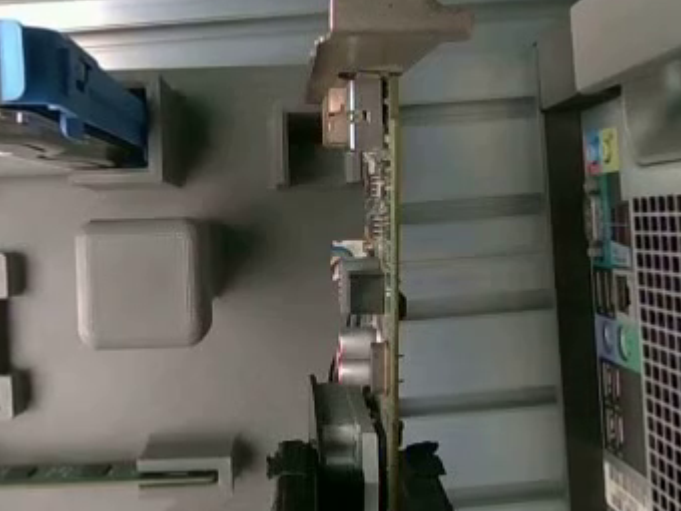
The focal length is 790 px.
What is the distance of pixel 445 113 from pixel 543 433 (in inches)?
5.43

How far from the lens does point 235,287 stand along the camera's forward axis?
31.7 cm

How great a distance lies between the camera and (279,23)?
319 millimetres

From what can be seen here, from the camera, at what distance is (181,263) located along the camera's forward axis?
0.575 feet

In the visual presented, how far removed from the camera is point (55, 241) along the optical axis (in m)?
0.311

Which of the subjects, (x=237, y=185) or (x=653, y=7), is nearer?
(x=653, y=7)

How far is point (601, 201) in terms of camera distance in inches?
11.60

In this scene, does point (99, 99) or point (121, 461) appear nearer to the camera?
point (99, 99)

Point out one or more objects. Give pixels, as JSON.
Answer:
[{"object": "gpu", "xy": [375, 247]}]

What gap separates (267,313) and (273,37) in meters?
0.112

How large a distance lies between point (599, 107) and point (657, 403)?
0.348ft

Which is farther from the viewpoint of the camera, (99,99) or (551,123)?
(551,123)

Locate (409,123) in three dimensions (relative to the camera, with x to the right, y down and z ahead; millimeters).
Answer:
(28, -54, 323)

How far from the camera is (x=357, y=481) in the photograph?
138 millimetres

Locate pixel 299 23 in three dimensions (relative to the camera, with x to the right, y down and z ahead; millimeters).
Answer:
(-17, -95, 319)

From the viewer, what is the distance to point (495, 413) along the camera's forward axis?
12.95 inches

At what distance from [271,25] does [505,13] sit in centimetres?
9.6

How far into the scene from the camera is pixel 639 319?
27.2 centimetres
